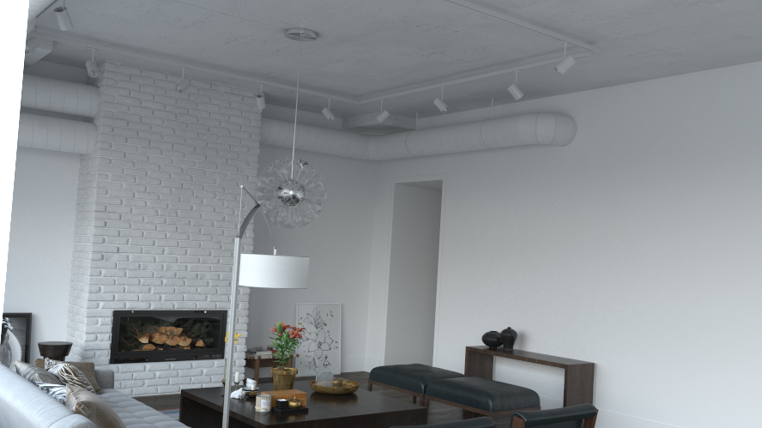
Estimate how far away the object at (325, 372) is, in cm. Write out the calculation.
Edges: (327, 358), (323, 386)
Real size ≈ 22.5 cm
Size in pixels = √((327 − 323)² + (386 − 358)²) = 28 px
Focal length ≈ 760 px
Distance = focal length × real size / size in pixels = 760 × 22.5 / 28 = 610.7 cm
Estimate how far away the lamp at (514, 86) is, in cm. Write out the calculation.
Edges: (515, 71), (522, 96)
Real size ≈ 22.5 cm
Size in pixels = √((522 − 515)² + (96 − 71)²) = 26 px
Distance = focal length × real size / size in pixels = 760 × 22.5 / 26 = 657.7 cm
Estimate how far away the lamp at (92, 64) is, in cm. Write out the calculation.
Edges: (92, 50), (97, 77)
Real size ≈ 23.4 cm
Size in pixels = √((97 − 92)² + (77 − 50)²) = 27 px
Distance = focal length × real size / size in pixels = 760 × 23.4 / 27 = 658.7 cm
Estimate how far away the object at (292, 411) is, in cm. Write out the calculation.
Edges: (272, 411), (308, 410)
Real size ≈ 24.8 cm
Size in pixels = √((308 − 272)² + (411 − 410)²) = 36 px
Distance = focal length × real size / size in pixels = 760 × 24.8 / 36 = 523.6 cm
